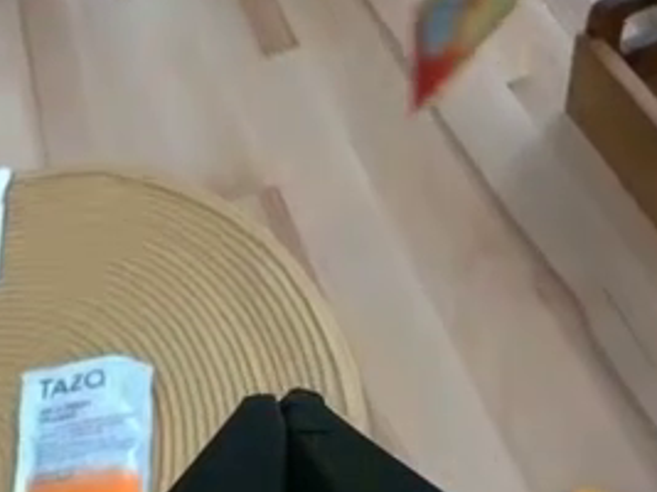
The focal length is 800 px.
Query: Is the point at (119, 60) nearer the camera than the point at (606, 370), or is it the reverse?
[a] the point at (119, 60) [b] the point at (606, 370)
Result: b
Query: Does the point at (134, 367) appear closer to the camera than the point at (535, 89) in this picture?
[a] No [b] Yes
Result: b
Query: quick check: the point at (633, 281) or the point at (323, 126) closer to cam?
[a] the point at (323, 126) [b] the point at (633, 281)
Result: b
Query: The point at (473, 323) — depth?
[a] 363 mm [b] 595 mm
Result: a
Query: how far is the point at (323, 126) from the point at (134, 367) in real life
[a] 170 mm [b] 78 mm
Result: a
